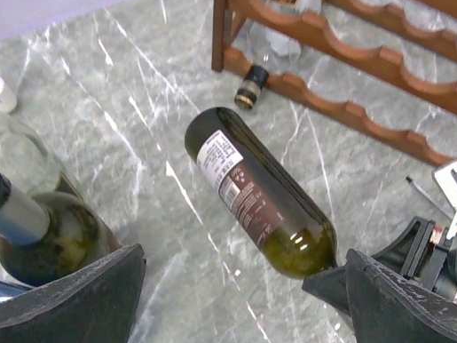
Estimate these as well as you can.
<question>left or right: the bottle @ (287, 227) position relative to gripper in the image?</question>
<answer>right</answer>
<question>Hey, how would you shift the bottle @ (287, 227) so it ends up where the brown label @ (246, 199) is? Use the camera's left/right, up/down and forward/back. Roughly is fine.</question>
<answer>left 0.04 metres; up 0.03 metres; forward 0.02 metres</answer>
